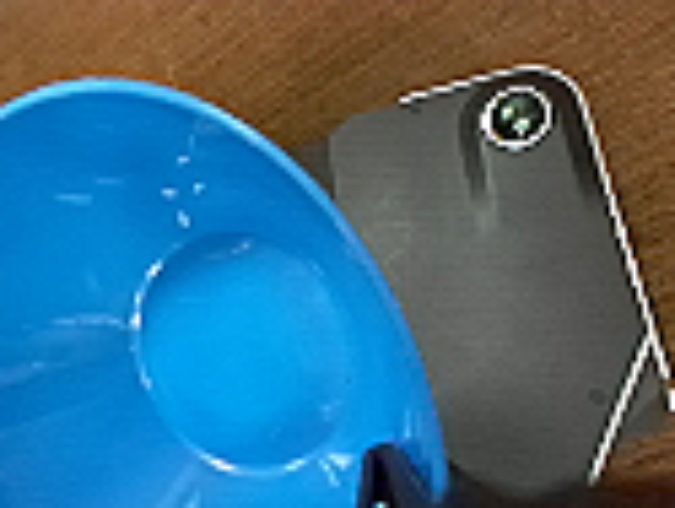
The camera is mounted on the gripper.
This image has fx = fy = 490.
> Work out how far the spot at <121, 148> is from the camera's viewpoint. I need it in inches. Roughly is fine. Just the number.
6
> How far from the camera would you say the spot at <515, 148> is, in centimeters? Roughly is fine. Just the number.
42
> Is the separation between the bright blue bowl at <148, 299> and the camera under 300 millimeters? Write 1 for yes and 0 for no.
1
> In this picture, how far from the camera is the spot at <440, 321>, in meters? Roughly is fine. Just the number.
0.42
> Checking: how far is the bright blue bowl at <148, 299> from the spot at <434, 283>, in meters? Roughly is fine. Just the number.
0.29
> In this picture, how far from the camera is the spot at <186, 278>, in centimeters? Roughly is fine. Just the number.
18
